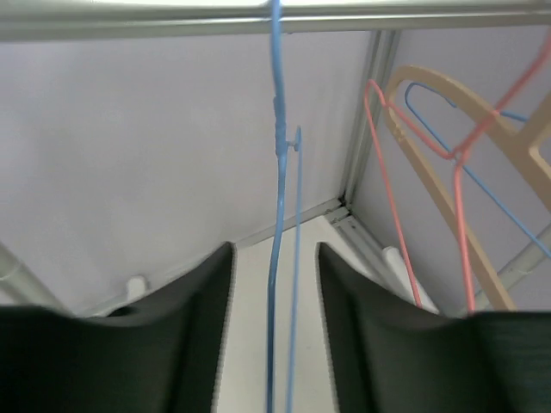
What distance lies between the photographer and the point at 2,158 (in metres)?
0.368

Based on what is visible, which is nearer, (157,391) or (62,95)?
(157,391)

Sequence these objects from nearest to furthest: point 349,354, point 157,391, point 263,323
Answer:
point 157,391 → point 349,354 → point 263,323

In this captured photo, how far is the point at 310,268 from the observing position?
26.04 inches

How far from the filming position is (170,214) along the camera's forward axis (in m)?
0.558

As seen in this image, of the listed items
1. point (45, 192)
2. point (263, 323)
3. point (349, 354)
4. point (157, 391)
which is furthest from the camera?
point (263, 323)

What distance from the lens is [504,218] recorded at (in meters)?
0.458

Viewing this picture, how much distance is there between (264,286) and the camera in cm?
63.5

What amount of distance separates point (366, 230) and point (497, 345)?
0.723 m

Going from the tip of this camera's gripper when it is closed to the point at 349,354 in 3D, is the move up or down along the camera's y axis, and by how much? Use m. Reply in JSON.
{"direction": "down", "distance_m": 0.021}

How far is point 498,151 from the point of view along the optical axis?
432 mm

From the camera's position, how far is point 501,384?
3.4cm

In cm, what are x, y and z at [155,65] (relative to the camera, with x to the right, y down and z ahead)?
(-14.4, -16.5, 38.7)

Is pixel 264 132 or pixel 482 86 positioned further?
pixel 264 132

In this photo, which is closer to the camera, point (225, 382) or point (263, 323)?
point (225, 382)

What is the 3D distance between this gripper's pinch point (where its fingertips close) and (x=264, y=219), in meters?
0.554

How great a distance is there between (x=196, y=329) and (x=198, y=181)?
472 mm

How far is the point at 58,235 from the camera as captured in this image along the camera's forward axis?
0.471 meters

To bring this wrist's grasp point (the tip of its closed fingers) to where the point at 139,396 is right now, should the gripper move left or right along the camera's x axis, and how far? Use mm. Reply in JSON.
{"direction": "left", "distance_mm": 24}

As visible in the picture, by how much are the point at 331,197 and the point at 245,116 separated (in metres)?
0.346

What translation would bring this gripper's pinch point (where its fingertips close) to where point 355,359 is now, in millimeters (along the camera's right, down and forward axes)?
(19, 19, -70)

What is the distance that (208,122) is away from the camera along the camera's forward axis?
47.5 centimetres

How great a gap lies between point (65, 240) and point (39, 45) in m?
0.273

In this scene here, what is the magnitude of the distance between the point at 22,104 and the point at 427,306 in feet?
2.152

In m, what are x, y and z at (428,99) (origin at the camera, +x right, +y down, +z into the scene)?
(0.225, -0.165, 0.506)

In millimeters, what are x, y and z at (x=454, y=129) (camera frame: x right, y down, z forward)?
(253, -114, 483)

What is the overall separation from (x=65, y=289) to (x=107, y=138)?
29.3 cm
